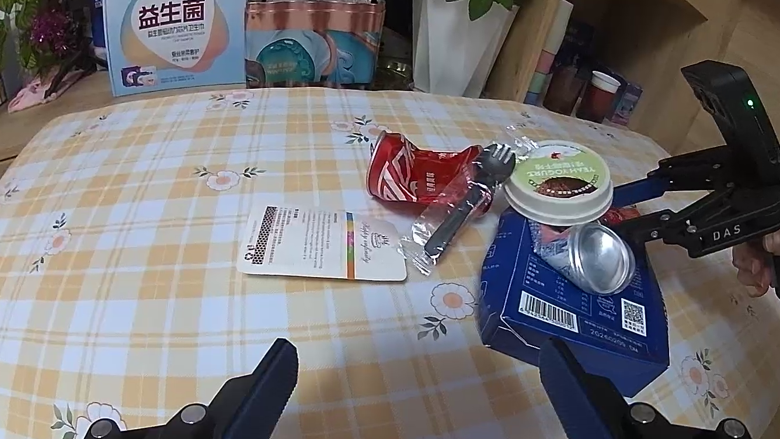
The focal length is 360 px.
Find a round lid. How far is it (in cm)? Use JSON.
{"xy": [563, 185], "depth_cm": 24.6}
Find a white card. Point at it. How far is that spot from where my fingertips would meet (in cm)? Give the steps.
Where the fingertips would meet: pixel (415, 336), depth ≈ 13.1 cm
White card: pixel (287, 241), depth ≈ 23.1 cm
Ahead = object depth - fingertip depth = 23.1 - 13.1 = 10.0 cm
Right of the fingertips ≈ -8.6 cm
Down from the fingertips ≈ -3.6 cm
Total distance = √(ahead² + right² + down²) = √(10.0² + (-8.6)² + (-3.6)²) = 13.7 cm
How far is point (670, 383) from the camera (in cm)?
21.9
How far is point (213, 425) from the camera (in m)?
0.067
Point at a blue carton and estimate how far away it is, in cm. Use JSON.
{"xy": [617, 335], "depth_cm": 19.1}
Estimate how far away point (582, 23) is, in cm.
75.0
